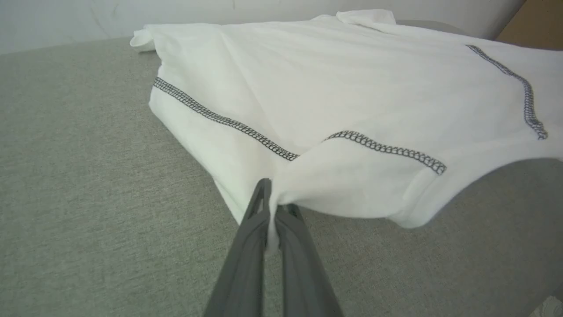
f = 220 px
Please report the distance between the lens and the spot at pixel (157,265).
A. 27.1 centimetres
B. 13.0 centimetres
B
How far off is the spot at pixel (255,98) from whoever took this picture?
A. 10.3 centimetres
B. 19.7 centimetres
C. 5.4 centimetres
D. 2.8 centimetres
B
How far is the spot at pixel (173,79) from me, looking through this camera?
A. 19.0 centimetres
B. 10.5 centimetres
A
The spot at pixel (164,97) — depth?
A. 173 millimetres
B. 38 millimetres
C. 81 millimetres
A
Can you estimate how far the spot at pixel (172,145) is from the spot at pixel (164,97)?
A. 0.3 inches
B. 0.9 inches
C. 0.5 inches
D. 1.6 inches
D
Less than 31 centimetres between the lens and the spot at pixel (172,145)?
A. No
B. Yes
B
